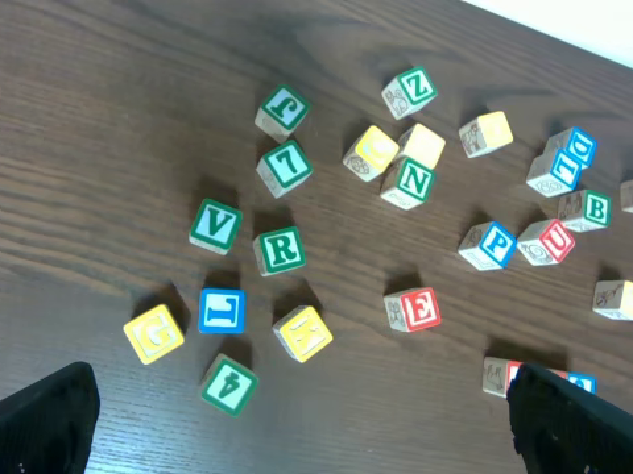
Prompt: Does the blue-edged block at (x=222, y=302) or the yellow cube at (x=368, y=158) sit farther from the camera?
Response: yellow cube

